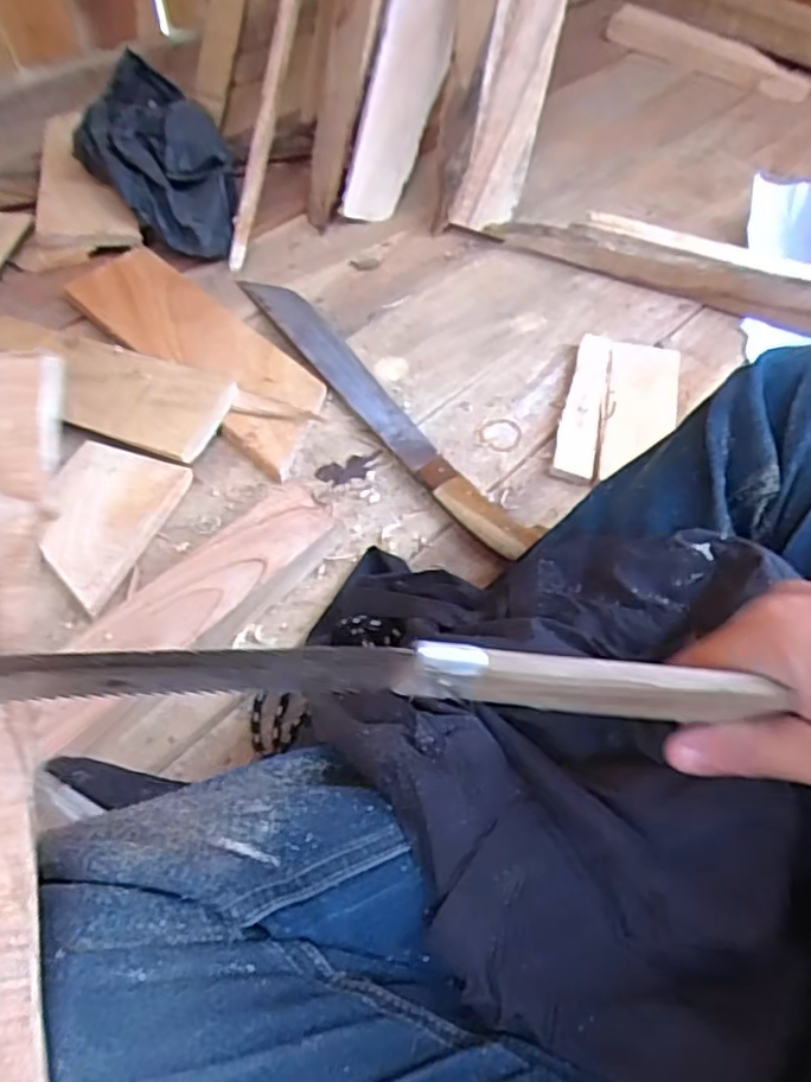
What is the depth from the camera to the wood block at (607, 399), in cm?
67.7
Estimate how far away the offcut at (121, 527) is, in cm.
57.1
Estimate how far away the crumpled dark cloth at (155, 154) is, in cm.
78.2
